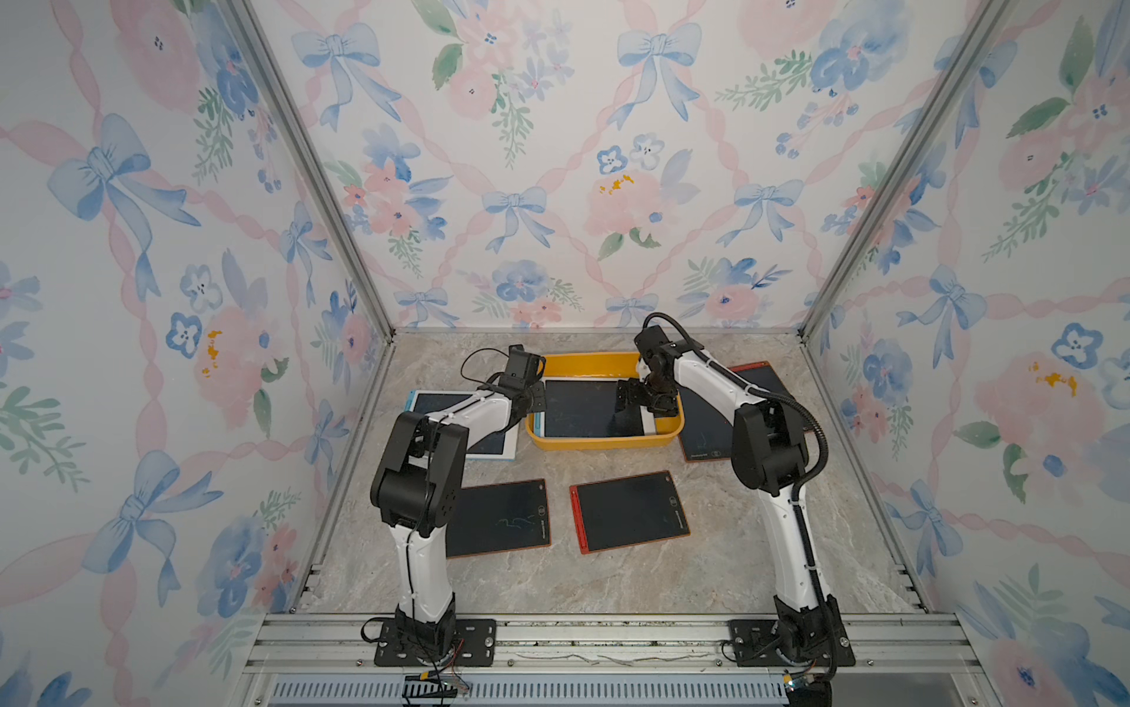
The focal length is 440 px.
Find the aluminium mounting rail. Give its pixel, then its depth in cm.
(529, 646), 76.8 cm
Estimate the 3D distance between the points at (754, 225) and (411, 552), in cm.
97.0
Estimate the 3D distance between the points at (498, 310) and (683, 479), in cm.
65.5
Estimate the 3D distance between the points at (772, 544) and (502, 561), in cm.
48.3
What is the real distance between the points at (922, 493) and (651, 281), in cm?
73.3
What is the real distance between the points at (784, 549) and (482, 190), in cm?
88.6
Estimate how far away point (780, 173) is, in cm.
92.5
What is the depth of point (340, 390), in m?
1.054
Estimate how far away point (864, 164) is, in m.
0.913
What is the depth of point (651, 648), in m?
0.762
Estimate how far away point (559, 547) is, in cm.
86.4
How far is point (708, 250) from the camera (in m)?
1.067
